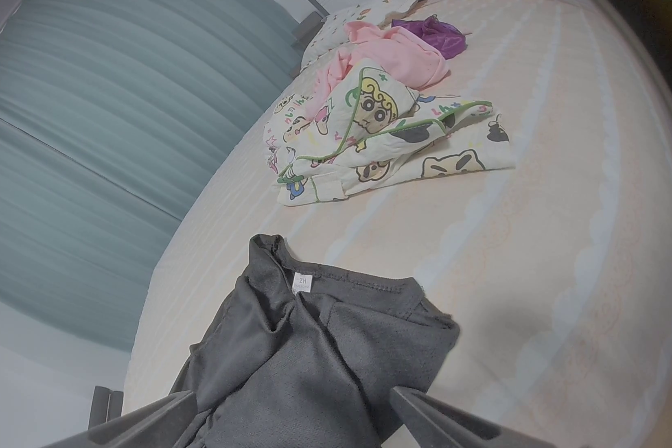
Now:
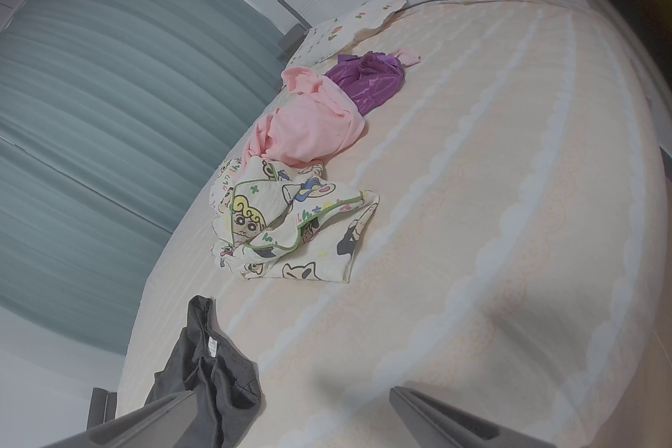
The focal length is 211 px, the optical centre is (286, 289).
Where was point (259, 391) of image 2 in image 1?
[439, 312]
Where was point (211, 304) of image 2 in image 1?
[281, 243]
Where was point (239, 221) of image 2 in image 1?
[366, 106]
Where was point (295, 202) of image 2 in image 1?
[420, 103]
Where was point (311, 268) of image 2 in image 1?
[470, 154]
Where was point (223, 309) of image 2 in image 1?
[306, 242]
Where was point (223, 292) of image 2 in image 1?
[299, 227]
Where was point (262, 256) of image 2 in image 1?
[406, 142]
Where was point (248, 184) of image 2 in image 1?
[375, 70]
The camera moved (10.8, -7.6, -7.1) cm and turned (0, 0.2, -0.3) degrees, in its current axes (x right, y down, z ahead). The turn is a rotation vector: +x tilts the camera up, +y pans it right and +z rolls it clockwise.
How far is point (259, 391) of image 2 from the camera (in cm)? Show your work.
Same point in image 1: (439, 312)
Lens distortion: too large to triangulate
Estimated depth ≈ 17.2 cm
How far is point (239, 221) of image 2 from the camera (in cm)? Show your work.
Same point in image 1: (366, 106)
Lens distortion: too large to triangulate
Estimated depth ≈ 19.6 cm
